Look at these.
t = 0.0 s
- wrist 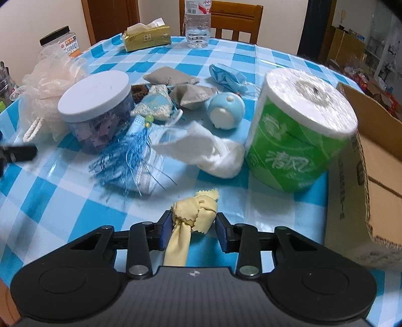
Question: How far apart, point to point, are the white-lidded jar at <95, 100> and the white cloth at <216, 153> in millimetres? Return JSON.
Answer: {"estimate_mm": 138}

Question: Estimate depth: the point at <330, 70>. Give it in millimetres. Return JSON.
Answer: {"estimate_mm": 419}

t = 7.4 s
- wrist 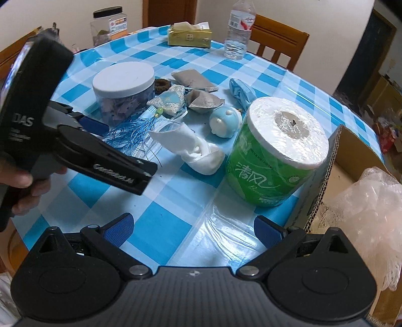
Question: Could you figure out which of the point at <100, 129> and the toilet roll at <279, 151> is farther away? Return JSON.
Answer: {"estimate": "point at <100, 129>"}

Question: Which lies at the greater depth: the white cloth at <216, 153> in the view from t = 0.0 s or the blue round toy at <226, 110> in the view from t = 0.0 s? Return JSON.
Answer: {"estimate": "blue round toy"}

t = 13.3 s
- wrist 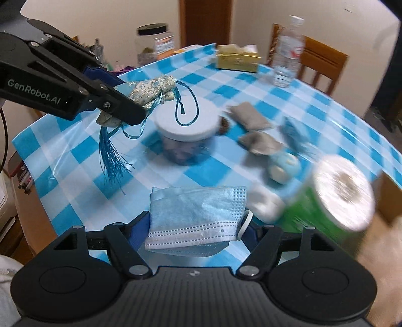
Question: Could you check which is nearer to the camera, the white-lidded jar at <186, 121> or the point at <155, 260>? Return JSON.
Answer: {"estimate": "point at <155, 260>"}

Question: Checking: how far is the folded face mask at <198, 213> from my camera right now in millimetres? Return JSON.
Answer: {"estimate_mm": 121}

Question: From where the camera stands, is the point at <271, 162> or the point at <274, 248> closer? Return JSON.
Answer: {"estimate": "point at <274, 248>"}

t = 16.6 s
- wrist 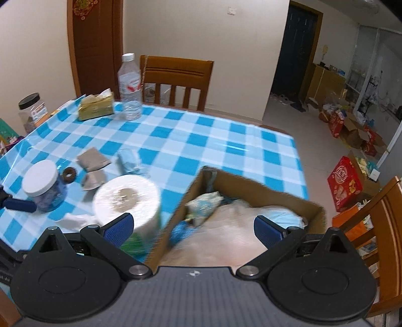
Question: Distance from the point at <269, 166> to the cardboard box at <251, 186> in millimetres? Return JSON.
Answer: {"estimate_mm": 179}

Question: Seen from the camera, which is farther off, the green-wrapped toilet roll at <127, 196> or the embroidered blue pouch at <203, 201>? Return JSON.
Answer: {"estimate": "embroidered blue pouch"}

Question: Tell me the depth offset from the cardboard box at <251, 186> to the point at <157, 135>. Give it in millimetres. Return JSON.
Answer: {"estimate_mm": 199}

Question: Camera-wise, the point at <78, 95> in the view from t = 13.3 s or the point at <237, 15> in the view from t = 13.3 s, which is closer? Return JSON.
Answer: {"estimate": "point at <78, 95> in the view from t = 13.3 s"}

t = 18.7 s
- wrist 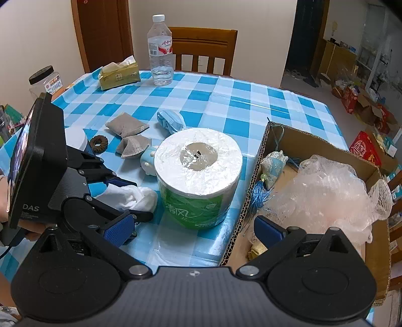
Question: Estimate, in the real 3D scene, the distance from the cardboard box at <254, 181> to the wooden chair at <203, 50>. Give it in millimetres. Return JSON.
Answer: {"estimate_mm": 797}

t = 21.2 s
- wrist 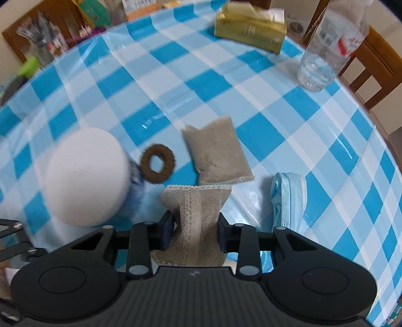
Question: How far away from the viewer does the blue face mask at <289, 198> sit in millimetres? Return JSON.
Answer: {"estimate_mm": 177}

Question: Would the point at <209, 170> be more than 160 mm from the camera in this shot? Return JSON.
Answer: {"estimate": true}

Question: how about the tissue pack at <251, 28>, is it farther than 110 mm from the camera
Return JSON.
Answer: {"estimate": true}

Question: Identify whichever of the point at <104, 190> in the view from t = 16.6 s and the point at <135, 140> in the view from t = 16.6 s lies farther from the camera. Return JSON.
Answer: {"estimate": "point at <135, 140> in the view from t = 16.6 s"}

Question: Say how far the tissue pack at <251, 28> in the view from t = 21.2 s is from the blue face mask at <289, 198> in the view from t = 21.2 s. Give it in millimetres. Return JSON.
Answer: {"estimate_mm": 293}

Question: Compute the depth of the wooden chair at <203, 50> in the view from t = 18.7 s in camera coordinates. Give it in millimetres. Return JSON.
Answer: {"estimate_mm": 751}

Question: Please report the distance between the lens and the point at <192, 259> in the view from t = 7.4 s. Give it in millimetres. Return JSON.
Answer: {"estimate_mm": 180}

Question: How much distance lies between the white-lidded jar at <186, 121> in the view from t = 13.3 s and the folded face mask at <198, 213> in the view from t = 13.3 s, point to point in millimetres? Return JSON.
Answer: {"estimate_mm": 169}

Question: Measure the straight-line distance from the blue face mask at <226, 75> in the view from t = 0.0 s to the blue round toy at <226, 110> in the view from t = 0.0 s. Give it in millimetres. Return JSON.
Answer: {"estimate_mm": 115}

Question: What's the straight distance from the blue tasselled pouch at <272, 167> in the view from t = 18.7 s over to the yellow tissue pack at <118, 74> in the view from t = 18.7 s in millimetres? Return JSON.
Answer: {"estimate_mm": 514}

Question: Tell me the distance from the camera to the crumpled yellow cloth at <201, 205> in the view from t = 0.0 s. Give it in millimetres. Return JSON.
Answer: {"estimate_mm": 145}

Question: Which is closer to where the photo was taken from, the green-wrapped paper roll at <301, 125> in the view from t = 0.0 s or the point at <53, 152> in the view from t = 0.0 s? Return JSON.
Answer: {"estimate": "green-wrapped paper roll at <301, 125> in the view from t = 0.0 s"}

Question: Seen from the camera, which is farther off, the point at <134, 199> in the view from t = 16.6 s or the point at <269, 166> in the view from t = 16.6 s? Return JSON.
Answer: {"estimate": "point at <269, 166> in the view from t = 16.6 s"}

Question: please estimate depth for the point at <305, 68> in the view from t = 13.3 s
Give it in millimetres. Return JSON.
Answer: {"estimate_mm": 679}

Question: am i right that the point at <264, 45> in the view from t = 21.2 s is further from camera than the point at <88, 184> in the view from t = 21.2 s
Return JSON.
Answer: {"estimate": true}

